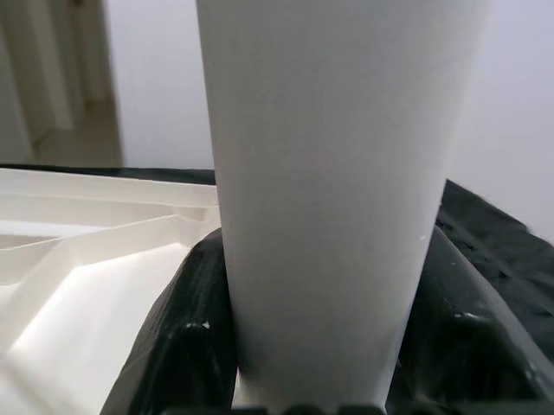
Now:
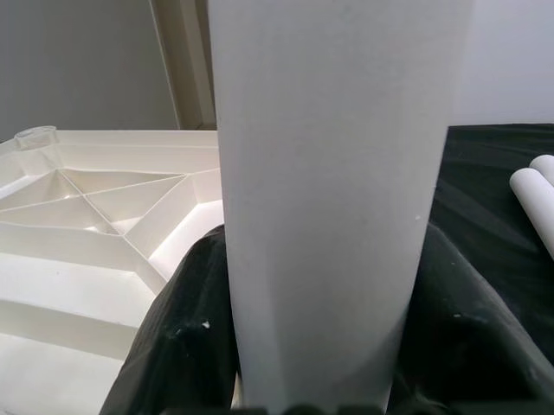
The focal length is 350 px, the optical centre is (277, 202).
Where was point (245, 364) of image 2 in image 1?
moved
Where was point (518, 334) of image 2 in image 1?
on the gripper
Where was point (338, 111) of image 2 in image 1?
out of view
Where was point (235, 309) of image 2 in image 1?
moved
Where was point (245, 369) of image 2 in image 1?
moved
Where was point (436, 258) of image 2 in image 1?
on the gripper
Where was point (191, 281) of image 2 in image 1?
on the gripper
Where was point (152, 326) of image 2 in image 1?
on the gripper
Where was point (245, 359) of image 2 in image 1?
moved
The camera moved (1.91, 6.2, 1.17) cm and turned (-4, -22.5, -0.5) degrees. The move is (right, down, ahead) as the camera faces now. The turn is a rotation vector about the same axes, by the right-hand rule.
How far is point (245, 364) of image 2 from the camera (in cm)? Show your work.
In image 1: it moved, so can't triangulate
Depth ≈ 6.7 cm
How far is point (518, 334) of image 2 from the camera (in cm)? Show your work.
In image 1: it moves with the camera, so can't triangulate
Depth ≈ 5.4 cm
